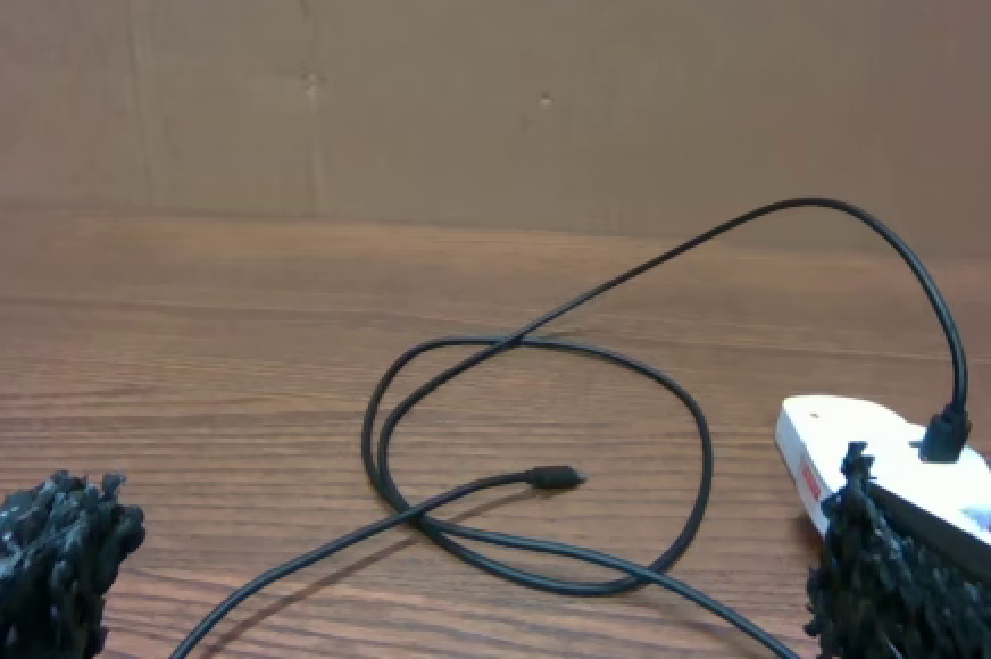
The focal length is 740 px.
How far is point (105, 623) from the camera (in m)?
0.285
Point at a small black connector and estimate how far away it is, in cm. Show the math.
Location: (948, 428)
Endpoints: (934, 463), (958, 409)
Size in pixels = sqrt((958 - 934)^2 + (463 - 409)^2) = 59 px
True size ≈ 2.4 cm
Depth = focal length * true size / size in pixels = 740 * 2.4 / 59 = 30.1 cm
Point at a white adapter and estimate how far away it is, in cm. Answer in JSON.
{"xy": [828, 421], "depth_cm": 36.3}
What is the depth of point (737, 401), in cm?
42.6
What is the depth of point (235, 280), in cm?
54.5
